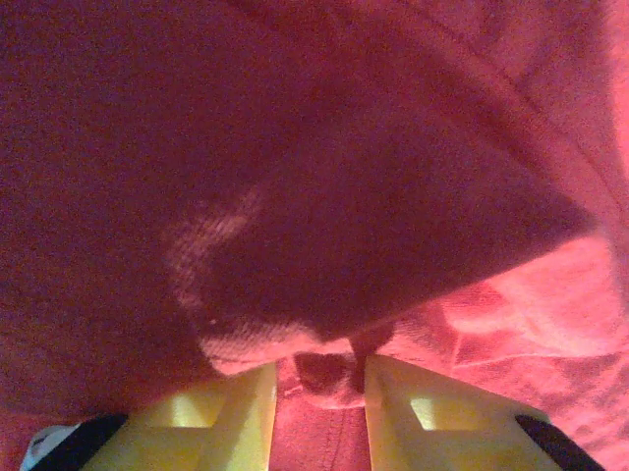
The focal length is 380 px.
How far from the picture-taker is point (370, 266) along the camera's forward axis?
0.078m

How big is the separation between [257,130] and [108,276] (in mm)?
40

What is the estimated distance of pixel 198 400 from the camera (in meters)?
0.071

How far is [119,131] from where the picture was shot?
0.068 metres

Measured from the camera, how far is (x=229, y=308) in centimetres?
7.6

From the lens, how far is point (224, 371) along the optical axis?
78mm

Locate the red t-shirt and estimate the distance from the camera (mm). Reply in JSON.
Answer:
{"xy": [334, 378], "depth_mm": 103}

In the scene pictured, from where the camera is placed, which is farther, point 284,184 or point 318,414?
point 318,414

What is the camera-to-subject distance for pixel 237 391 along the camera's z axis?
2.81 inches

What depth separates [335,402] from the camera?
4.14 inches

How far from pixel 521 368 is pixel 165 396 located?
118 mm

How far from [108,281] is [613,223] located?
5.58 inches

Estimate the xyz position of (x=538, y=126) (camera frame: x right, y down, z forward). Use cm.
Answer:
(5.8, -2.9, 9.9)

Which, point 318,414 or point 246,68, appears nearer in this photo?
point 246,68

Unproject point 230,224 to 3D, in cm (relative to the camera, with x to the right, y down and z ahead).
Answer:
(-1.6, -0.2, 7.4)

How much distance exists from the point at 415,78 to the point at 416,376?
2.53 inches

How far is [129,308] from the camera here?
0.074 metres
